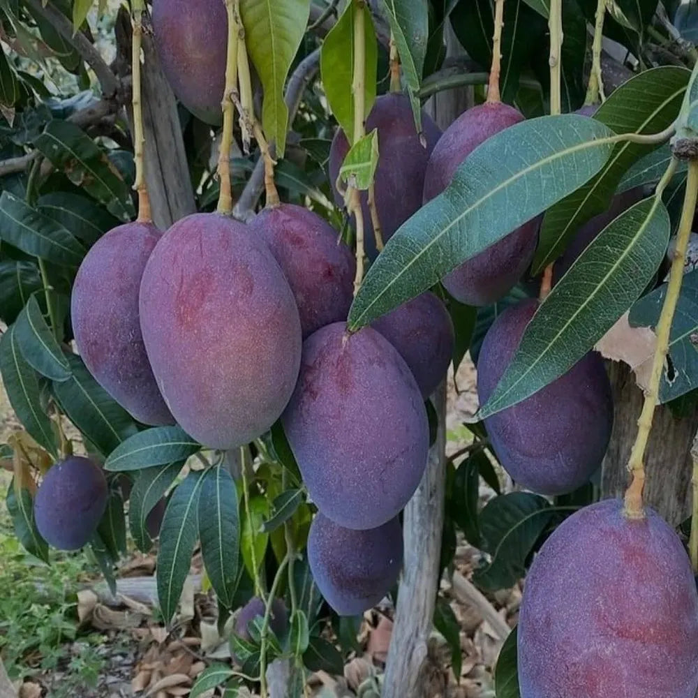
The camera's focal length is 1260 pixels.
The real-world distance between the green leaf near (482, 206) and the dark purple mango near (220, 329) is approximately 0.151 metres.
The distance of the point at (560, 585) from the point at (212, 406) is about 0.205 metres.
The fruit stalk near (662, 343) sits 0.600 metres from the camera.
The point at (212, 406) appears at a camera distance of 0.680 metres.
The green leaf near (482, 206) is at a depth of 0.625 metres.
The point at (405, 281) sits 0.623 metres from the camera.
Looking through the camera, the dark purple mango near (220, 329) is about 0.662 metres away.
